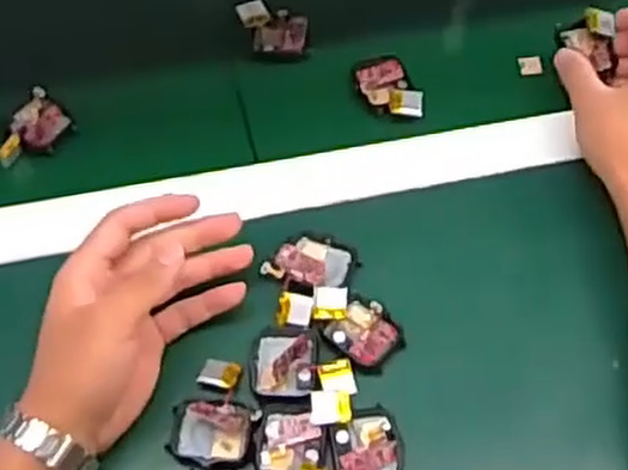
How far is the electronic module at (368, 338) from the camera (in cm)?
52.7
